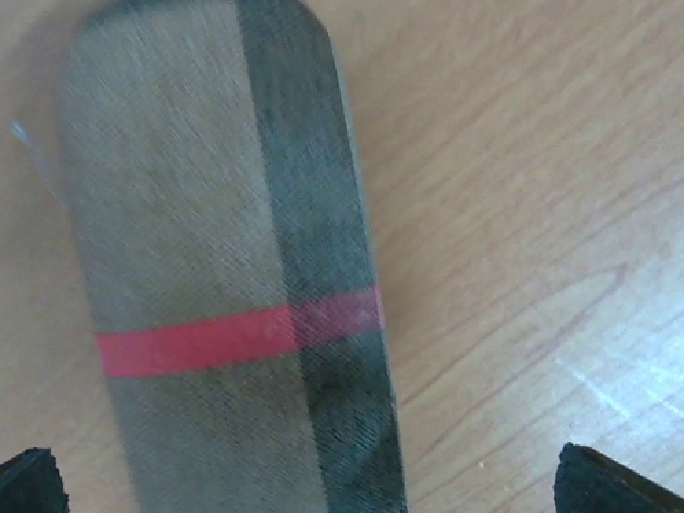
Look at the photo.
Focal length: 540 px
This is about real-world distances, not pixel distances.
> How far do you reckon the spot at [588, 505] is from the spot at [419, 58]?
around 10 centimeters
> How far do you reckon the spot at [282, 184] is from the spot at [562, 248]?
around 7 centimeters
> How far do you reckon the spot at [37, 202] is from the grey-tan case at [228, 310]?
around 7 centimeters
